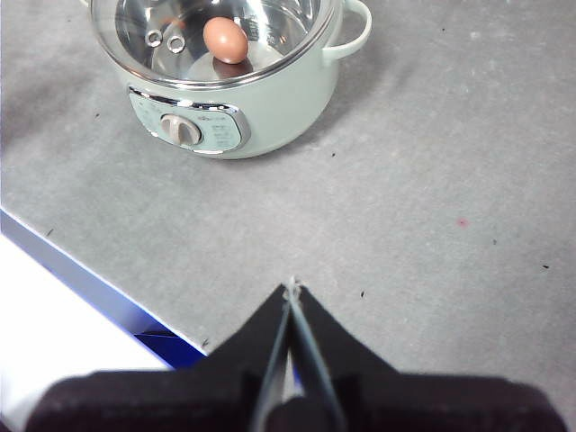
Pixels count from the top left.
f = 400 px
Which image half, right or left, should the arm drop a lid in so it is on the other side from the lid? Right.
Is the lid lost if only the left half of the frame is kept? No.
